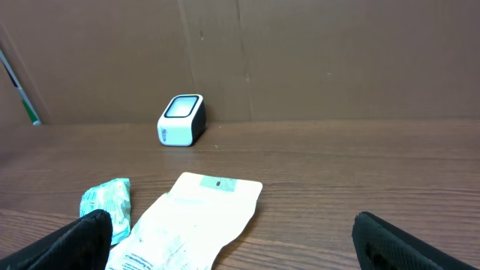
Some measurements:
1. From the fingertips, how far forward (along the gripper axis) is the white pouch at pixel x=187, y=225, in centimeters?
16.5 cm
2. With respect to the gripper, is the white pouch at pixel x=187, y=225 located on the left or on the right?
Left
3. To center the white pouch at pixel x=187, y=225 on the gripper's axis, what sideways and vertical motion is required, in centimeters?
Left 6.6 cm; down 16.7 cm
